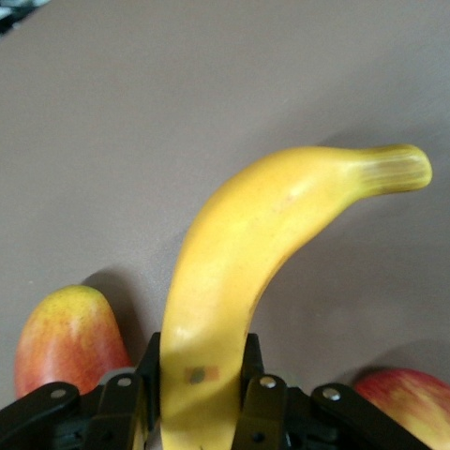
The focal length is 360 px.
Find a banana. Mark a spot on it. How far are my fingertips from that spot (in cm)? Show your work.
Where the fingertips would meet: pixel (204, 366), depth ~ 16.4 cm
Banana: pixel (278, 202), depth ~ 13.0 cm
Ahead = object depth - fingertip depth = 13.0 - 16.4 = -3.4 cm
Right of the fingertips ~ 2.9 cm
Down from the fingertips ~ -7.2 cm
Total distance = sqrt(ahead**2 + right**2 + down**2) = sqrt((-3.4)**2 + 2.9**2 + (-7.2)**2) = 8.5 cm
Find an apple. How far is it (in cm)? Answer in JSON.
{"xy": [70, 342], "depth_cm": 19.3}
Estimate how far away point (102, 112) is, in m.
0.23
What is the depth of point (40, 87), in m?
0.24
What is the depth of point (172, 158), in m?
0.22
